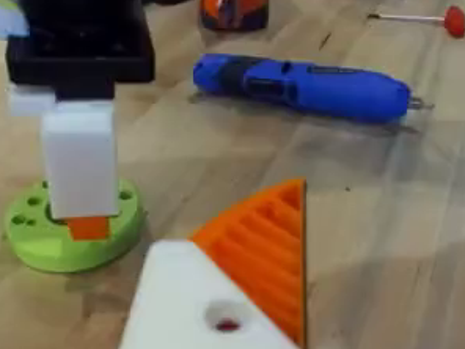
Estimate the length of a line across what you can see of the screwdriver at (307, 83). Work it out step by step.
Real span ~ 4.4 cm
Edge pixels: (304, 111), (310, 63)
Apparent span = sqrt((310 - 304)**2 + (111 - 63)**2) = 48 px
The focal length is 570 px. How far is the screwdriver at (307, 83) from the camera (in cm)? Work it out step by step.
Distance = focal length * real span / apparent span = 570 * 4.4 / 48 = 52.2 cm
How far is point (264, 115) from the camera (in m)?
0.536
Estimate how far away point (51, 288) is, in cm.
35.9
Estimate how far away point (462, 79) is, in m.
0.620
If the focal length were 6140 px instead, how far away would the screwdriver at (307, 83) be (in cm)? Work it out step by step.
Distance = focal length * real span / apparent span = 6140 * 4.4 / 48 = 562.8 cm
